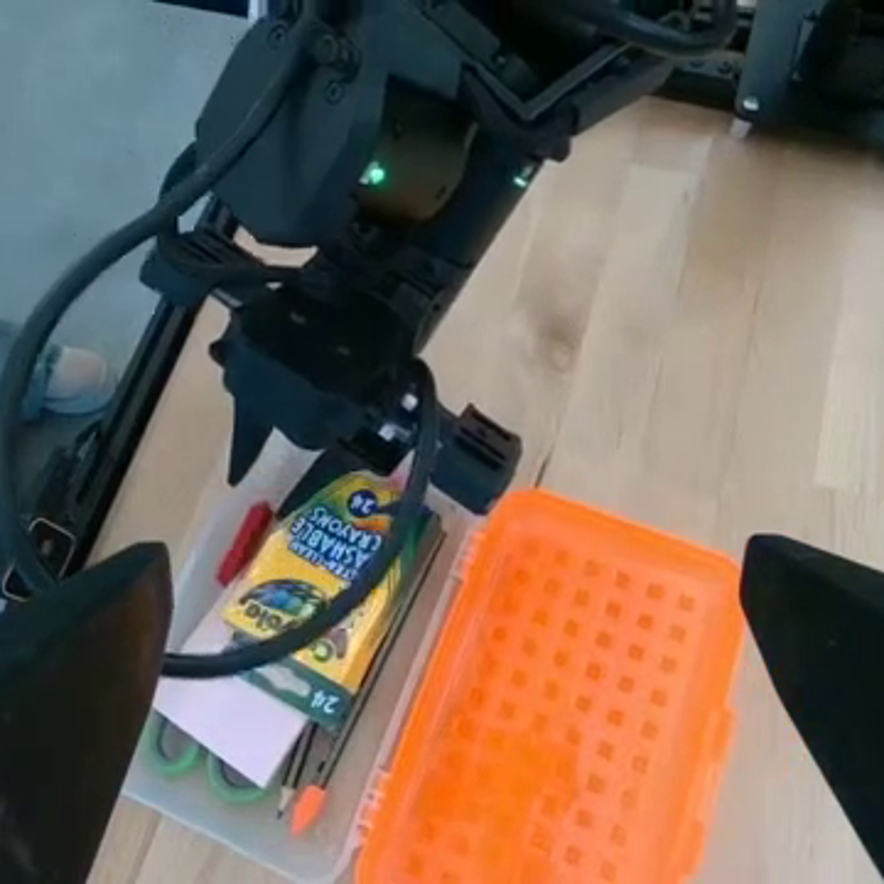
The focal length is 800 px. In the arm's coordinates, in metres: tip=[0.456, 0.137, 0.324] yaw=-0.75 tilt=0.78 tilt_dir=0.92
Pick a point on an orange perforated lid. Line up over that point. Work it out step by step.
Orange perforated lid: pixel (551, 784)
Spot straight below the gripper: (467, 737)
Error right in the picture ≈ 0.040 m
Error up in the picture ≈ -0.022 m
Picture right, in the arm's axes = (cos(yaw), sin(yaw)) = (cos(-0.75), sin(-0.75)) = (0.732, -0.682)
Picture up, in the arm's axes = (-sin(yaw), cos(yaw)) = (0.682, 0.732)
Move = error right × picture right + error up × picture up = 0.040 × (0.732, -0.682) + (-0.022) × (0.682, 0.732) = (0.014, -0.043) m
Goal = tip + move = (0.456, 0.137) + (0.014, -0.043) = (0.470, 0.094) m
Length of the move = √(0.014² + (-0.043)²) = 0.045 m
Already lined up (within 0.02 m)? 0.045 ≥ 0.02, so no
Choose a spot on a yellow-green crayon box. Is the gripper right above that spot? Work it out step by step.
Yellow-green crayon box: pixel (322, 541)
Spot straight below the gripper: (467, 737)
Error right in the picture ≈ -0.070 m
Error up in the picture ≈ 0.090 m
Picture right, in the arm's axes = (cos(yaw), sin(yaw)) = (cos(-0.75), sin(-0.75)) = (0.732, -0.682)
Picture up, in the arm's axes = (-sin(yaw), cos(yaw)) = (0.682, 0.732)
Move = error right × picture right + error up × picture up = -0.070 × (0.732, -0.682) + 0.090 × (0.682, 0.732) = (0.010, 0.114) m
Goal = tip + move = (0.456, 0.137) + (0.010, 0.114) = (0.466, 0.251) m
Length of the move = √(0.010² + 0.114²) = 0.114 m
Lined up (within 0.02 m)? 0.114 ≥ 0.02, so no
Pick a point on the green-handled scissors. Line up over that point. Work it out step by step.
Green-handled scissors: pixel (180, 752)
Spot straight below the gripper: (467, 737)
Error right in the picture ≈ -0.145 m
Error up in the picture ≈ -0.008 m
Picture right, in the arm's axes = (cos(yaw), sin(yaw)) = (cos(-0.75), sin(-0.75)) = (0.732, -0.682)
Picture up, in the arm's axes = (-sin(yaw), cos(yaw)) = (0.682, 0.732)
Move = error right × picture right + error up × picture up = -0.145 × (0.732, -0.682) + (-0.008) × (0.682, 0.732) = (-0.112, 0.093) m
Goal = tip + move = (0.456, 0.137) + (-0.112, 0.093) = (0.344, 0.230) m
Length of the move = √((-0.112)² + 0.093²) = 0.146 m
Already lined up (within 0.02 m)? 0.146 ≥ 0.02, so no
